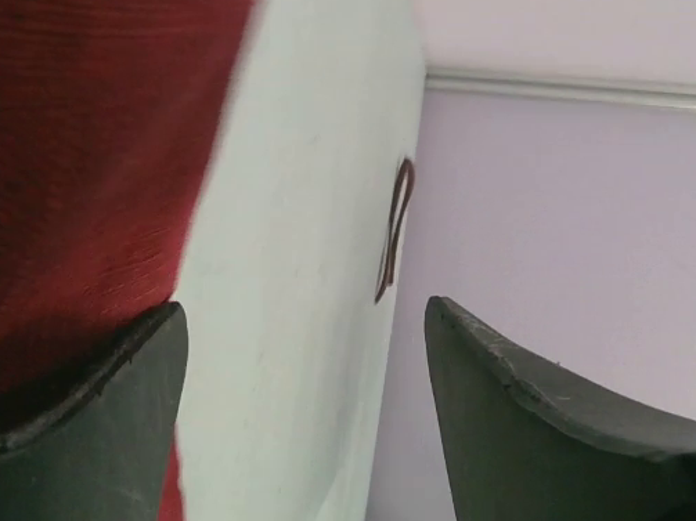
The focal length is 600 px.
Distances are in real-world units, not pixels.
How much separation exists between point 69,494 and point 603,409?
7.2 cm

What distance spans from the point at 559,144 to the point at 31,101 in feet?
2.844

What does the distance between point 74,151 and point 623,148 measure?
34.68 inches

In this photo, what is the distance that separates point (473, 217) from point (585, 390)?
2.725ft

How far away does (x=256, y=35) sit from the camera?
213mm

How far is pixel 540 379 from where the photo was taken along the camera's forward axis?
94 millimetres

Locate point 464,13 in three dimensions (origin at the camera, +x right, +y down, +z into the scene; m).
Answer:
(0.119, -0.256, 0.613)

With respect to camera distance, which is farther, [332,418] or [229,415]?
[332,418]

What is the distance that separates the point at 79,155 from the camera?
4.20 inches

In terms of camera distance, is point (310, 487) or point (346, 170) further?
point (310, 487)

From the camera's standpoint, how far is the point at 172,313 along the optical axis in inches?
5.37

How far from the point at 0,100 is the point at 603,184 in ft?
2.908

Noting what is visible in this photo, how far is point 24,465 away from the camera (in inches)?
2.63

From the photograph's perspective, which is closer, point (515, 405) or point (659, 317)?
point (515, 405)

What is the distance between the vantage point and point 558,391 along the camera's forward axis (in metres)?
0.088

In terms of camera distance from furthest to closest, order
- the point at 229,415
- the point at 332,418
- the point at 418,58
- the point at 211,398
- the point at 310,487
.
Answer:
the point at 418,58
the point at 332,418
the point at 310,487
the point at 229,415
the point at 211,398

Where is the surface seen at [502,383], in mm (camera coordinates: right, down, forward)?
(23, 19, 93)

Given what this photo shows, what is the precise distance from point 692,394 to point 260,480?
77.3 cm

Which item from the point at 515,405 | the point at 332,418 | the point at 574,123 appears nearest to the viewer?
the point at 515,405

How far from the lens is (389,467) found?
3.149 ft

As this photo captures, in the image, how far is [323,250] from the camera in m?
0.378

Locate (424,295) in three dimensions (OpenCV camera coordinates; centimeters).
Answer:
(11.4, 5.2, 92.4)

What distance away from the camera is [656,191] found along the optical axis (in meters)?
0.856
